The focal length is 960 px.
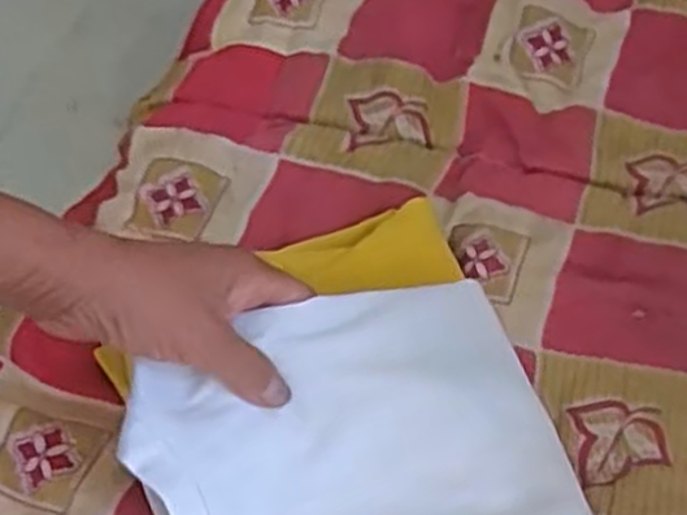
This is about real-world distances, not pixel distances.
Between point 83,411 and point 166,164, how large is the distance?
170 mm

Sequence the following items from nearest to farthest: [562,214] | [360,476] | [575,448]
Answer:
1. [360,476]
2. [575,448]
3. [562,214]

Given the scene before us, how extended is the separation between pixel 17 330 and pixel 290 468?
0.704ft

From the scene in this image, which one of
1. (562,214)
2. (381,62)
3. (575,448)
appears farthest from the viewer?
(381,62)

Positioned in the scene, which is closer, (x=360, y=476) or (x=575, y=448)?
(x=360, y=476)

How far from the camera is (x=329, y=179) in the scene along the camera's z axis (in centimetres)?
63.1

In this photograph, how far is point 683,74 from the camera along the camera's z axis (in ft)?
2.129

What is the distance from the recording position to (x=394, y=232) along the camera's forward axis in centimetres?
57.3

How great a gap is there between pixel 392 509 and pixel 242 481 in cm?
7.5

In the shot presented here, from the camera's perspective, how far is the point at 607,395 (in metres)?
0.538

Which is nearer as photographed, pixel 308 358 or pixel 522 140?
pixel 308 358

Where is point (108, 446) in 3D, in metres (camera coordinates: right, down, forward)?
(-0.131, 0.107, 0.552)

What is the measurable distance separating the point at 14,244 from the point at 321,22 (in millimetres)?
352

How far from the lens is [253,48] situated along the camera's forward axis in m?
0.707

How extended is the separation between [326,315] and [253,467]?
82 mm

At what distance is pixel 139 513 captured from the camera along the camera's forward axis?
1.739 feet

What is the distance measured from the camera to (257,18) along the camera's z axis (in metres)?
0.713

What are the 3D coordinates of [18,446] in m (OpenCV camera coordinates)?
(-0.180, 0.108, 0.558)

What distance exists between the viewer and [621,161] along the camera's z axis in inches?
24.26

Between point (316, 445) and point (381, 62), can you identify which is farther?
point (381, 62)

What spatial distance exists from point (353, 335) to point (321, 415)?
0.141 ft

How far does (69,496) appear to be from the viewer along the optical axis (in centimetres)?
53.9

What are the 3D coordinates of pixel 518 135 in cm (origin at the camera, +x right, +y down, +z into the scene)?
(11.6, -8.0, 63.3)
